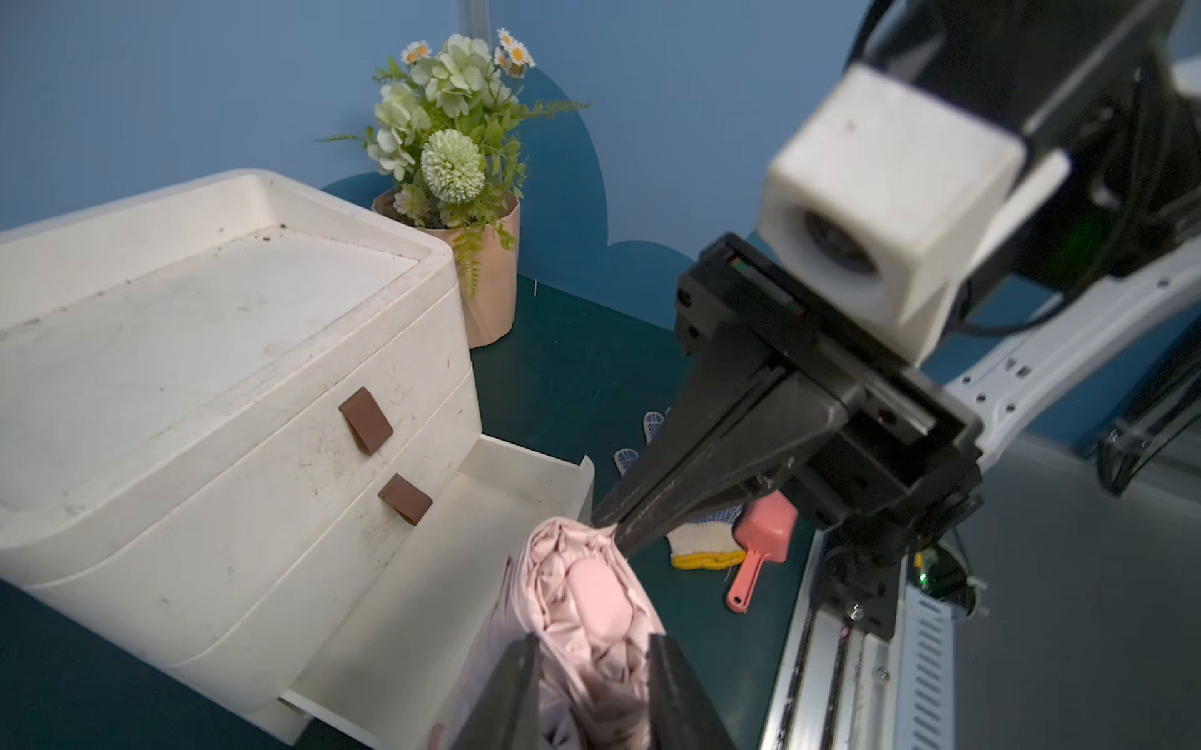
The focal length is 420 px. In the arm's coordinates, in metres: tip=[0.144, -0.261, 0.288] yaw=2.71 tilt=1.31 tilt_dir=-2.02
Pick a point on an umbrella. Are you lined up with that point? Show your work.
Umbrella: pixel (592, 597)
Going straight down, the gripper lands at: (593, 642)
Gap right in the picture ≈ -0.001 m
Gap up in the picture ≈ 0.009 m
Picture right, in the arm's axes = (cos(yaw), sin(yaw)) = (cos(2.71), sin(2.71)) = (-0.908, 0.418)
Picture up, in the arm's axes = (-sin(yaw), cos(yaw)) = (-0.418, -0.908)
Move = gap right × picture right + gap up × picture up = -0.001 × (-0.908, 0.418) + 0.009 × (-0.418, -0.908) = (-0.003, -0.009) m
Target = tip + move = (0.144, -0.261) + (-0.003, -0.009) = (0.141, -0.270) m
Distance to move = √((-0.003)² + (-0.009)²) = 0.009 m
Lined up (within 0.02 m)? 0.009 < 0.02, so yes
